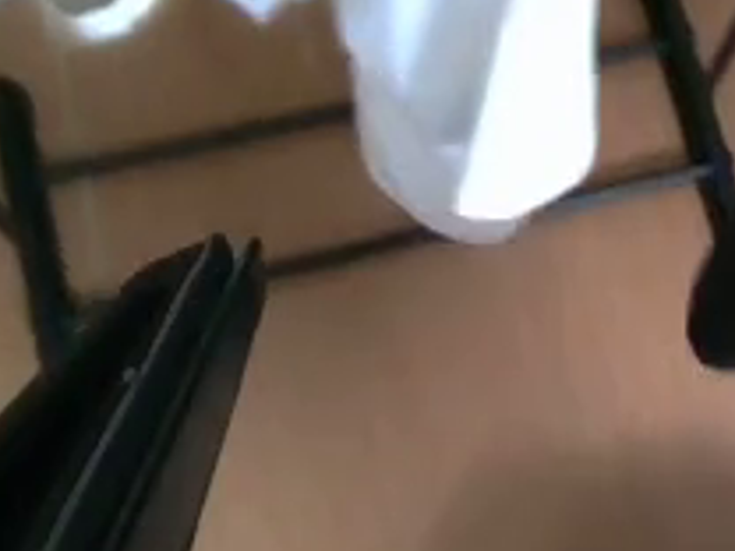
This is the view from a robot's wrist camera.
The depth at the surface at (259, 432) is 1.24 meters.
The camera is separated from the surface at (701, 489) by 1.19 meters.
The 3D distance between the surface at (701, 489) and the surface at (15, 252) comes to 0.77 meters.
In this image, the depth of the surface at (326, 54) is roughly 1.37 meters.
The range from the camera to the surface at (15, 252) is 1.29 meters.
In this image, the depth of the surface at (210, 196) is roughly 1.32 meters.
The range from the camera to the surface at (326, 379) is 1.25 meters.
